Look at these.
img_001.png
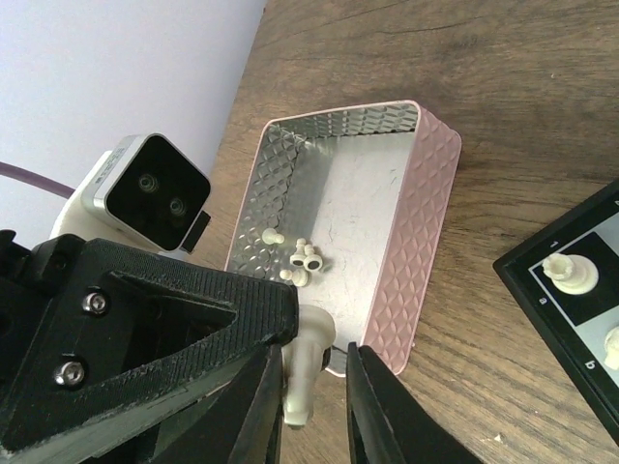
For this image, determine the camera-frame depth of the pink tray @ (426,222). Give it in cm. 23.3
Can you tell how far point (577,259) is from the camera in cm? 16.8
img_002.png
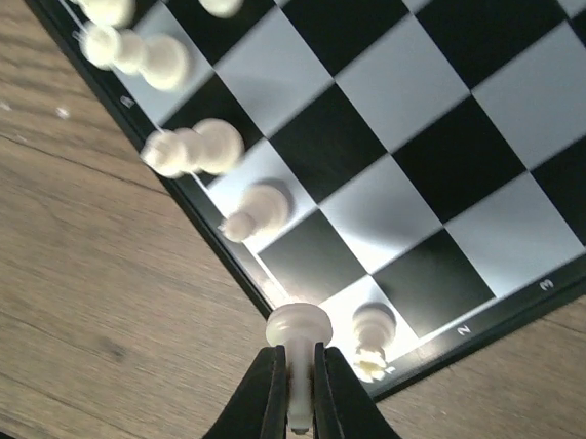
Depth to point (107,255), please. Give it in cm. 19.6
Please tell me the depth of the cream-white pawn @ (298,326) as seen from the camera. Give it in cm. 9.9
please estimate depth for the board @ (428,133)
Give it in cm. 13.4
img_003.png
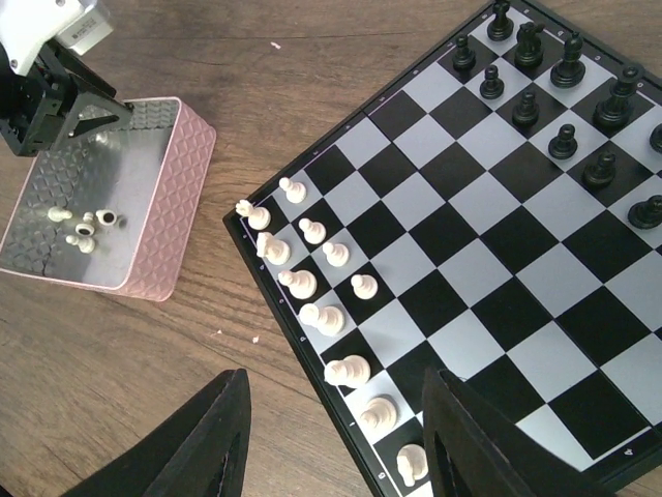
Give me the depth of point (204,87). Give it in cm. 41.1
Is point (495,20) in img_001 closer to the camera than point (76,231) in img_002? no
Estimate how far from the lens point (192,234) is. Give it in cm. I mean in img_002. 18.2
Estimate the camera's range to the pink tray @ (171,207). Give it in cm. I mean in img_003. 33.5
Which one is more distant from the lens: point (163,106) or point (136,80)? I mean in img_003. point (136,80)
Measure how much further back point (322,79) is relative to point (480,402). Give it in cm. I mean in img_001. 17.4
